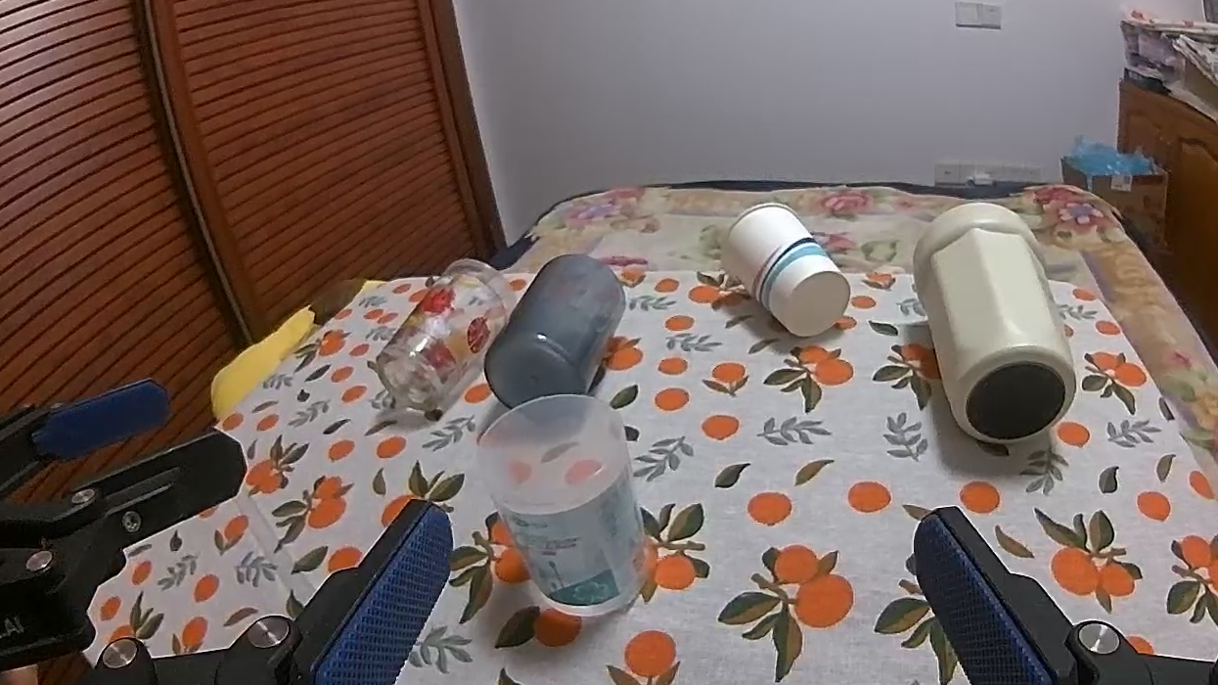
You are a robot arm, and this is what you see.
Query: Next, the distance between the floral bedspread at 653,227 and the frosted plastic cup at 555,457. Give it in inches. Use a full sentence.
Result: Taking depth into account, the floral bedspread at 653,227 and the frosted plastic cup at 555,457 are 44.4 in apart.
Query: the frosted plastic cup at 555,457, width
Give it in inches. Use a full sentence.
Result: The width across the frosted plastic cup at 555,457 works out to 2.0 in.
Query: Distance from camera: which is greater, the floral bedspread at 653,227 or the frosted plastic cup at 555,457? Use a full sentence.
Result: From the camera's viewpoint, the farther of the floral bedspread at 653,227 and the frosted plastic cup at 555,457 is the floral bedspread.
